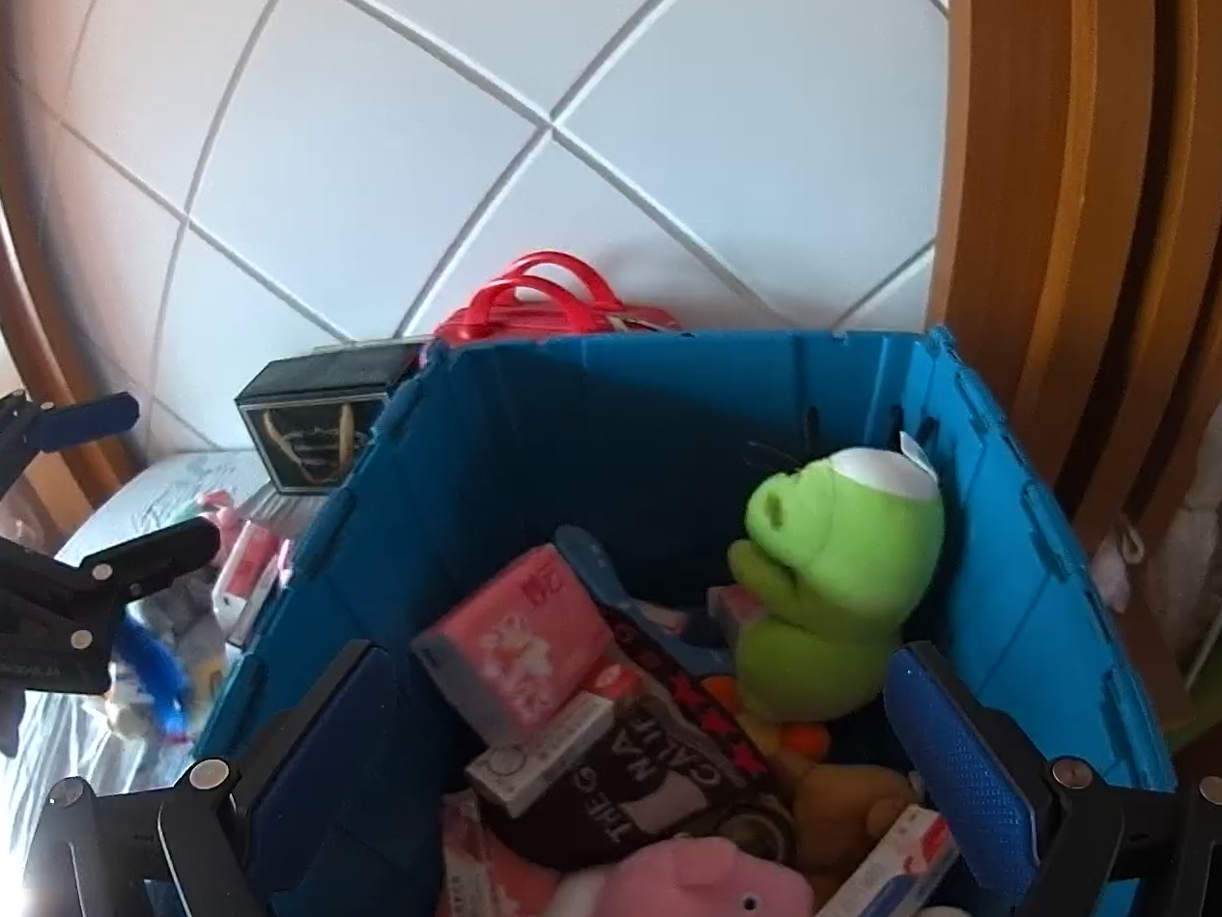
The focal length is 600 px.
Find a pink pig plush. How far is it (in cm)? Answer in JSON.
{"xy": [702, 904], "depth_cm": 24.6}
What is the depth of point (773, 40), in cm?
50.4
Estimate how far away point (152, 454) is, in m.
0.980
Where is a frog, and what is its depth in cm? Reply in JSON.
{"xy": [838, 586], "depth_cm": 33.9}
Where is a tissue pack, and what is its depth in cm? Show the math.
Position in the image: (519, 644)
Endpoints: (476, 591), (565, 705)
Apparent size = √((565 - 476)² + (705 - 591)²) = 145 px
Real size ≈ 9.3 cm
Depth = focal length · real size / apparent size = 600 · 9.3 / 145 = 38.5 cm
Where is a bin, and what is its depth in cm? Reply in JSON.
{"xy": [654, 392], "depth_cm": 47.1}
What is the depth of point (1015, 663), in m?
0.262
